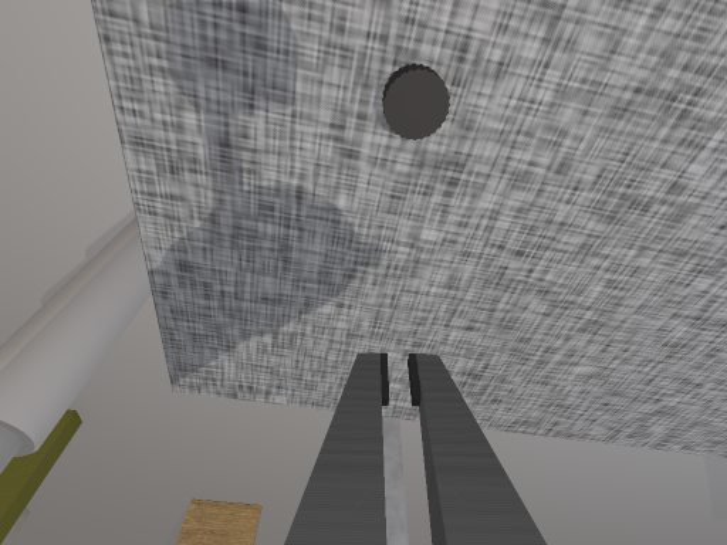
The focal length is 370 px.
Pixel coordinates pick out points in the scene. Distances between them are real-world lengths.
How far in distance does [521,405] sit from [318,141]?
29.7 cm

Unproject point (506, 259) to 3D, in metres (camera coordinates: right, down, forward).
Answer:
(0.094, -0.009, 0.240)

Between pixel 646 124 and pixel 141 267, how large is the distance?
577mm

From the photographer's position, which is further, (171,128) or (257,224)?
(257,224)

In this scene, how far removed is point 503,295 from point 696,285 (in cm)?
13.1

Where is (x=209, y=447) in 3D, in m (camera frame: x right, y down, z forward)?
(-0.688, 0.783, 1.632)

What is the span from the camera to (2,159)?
0.836m

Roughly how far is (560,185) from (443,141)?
7.4cm

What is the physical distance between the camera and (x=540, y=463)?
1.681m

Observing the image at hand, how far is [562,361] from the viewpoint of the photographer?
11.89 inches

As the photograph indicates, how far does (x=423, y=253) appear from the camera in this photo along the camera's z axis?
0.238 m

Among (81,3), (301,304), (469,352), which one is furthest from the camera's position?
(81,3)

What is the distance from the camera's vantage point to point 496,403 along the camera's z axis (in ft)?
1.116

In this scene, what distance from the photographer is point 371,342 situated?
0.291 metres

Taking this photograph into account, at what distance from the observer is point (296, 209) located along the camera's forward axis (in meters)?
0.220

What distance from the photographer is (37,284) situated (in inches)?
41.84

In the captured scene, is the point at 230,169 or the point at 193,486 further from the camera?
the point at 193,486
